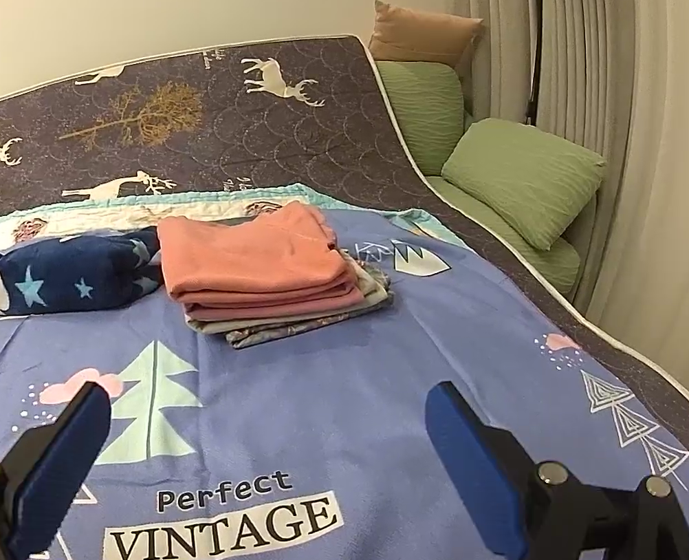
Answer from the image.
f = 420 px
<question>Determine the distance from the surface at (230,541) to the surface at (196,41). Use inches. Answer in a sentence.</question>
<answer>The vector from the surface at (230,541) to the surface at (196,41) has a length of 56 in.</answer>
<question>Would you say the surface at (145,179) or the surface at (196,41) is farther from the camera? Answer in a sentence.</question>
<answer>Of the surface at (145,179) and the surface at (196,41), the camera is farther from the surface at (196,41).</answer>
<question>Give me the difference in range between the surface at (277,63) and the surface at (599,175), the first being farther. Use inches. Answer in a sentence.</question>
<answer>Taking the surface at (599,175) as the reference, the surface at (277,63) is farther away by 13 in.</answer>
<question>Can you tell how far the surface at (230,541) is from the camera in inches? Answer in a sentence.</question>
<answer>From the lens, the surface at (230,541) is about 9 in away.</answer>
<question>Tell me the distance from the camera to the surface at (435,128). Use inches. Answer in a sentence.</question>
<answer>The camera depth at the surface at (435,128) is 53 in.</answer>
<question>Let me know the depth of the surface at (405,483). Use inches. Answer in a sentence.</question>
<answer>The estimated depth of the surface at (405,483) from the camera is 11 in.</answer>
<question>How far is the surface at (145,179) away from the surface at (435,128) in inches? Answer in a sentence.</question>
<answer>The surface at (435,128) lies at a distance from the surface at (145,179) of about 37 in.</answer>
<question>How far from the surface at (277,63) is the surface at (405,483) in inches? Answer in a sentence.</question>
<answer>The estimated distance from the surface at (277,63) to the surface at (405,483) is 50 in.</answer>
